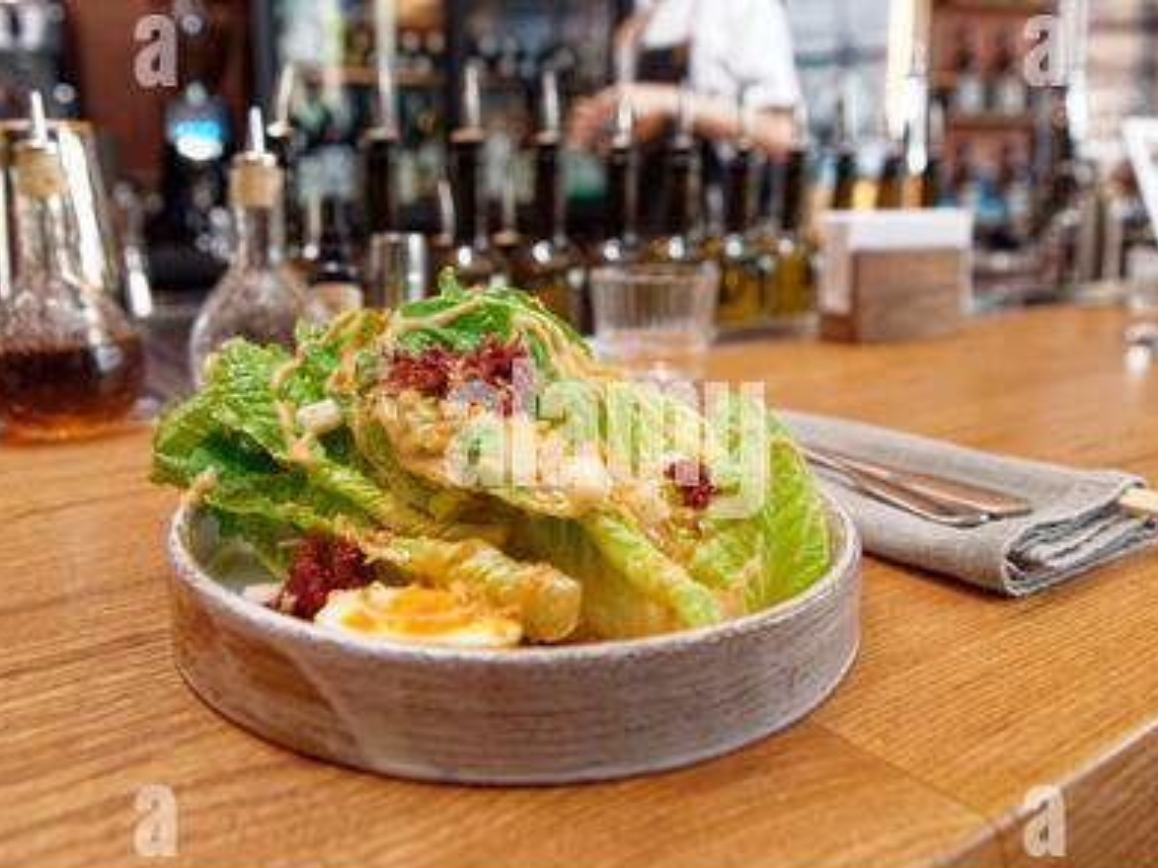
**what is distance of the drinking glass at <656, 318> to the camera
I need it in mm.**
The depth is 1060 mm.

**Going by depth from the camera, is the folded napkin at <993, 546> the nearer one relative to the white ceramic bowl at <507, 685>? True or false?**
False.

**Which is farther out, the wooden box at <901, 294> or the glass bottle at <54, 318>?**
The wooden box, it's more distant.

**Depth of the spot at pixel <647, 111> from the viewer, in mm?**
Depth: 1693 mm.

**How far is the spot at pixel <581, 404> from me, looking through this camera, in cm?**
Around 63.9 cm.

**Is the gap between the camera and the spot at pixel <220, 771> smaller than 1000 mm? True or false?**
True.

